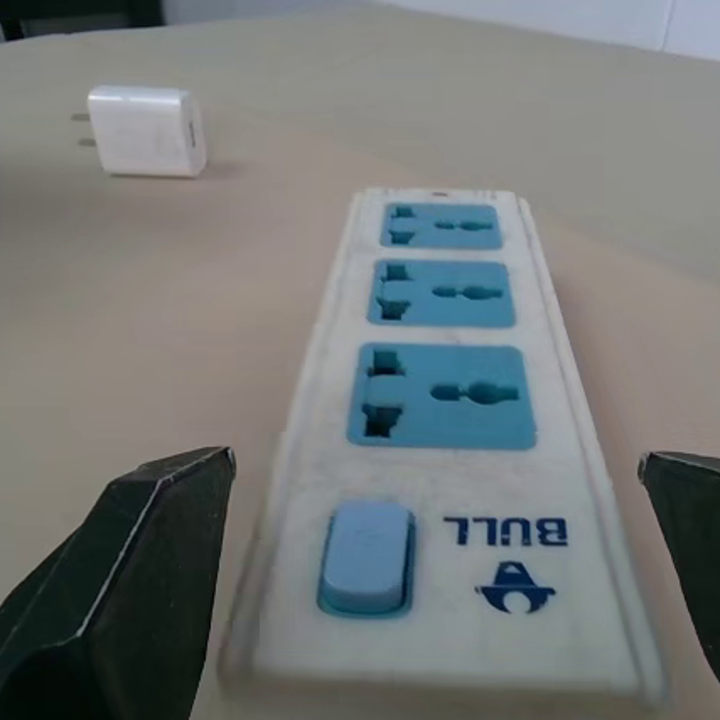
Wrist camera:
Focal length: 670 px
camera depth of the blue switch (cm): 8
the white charger measured width (cm): 5
distance camera to the white charger (cm): 29
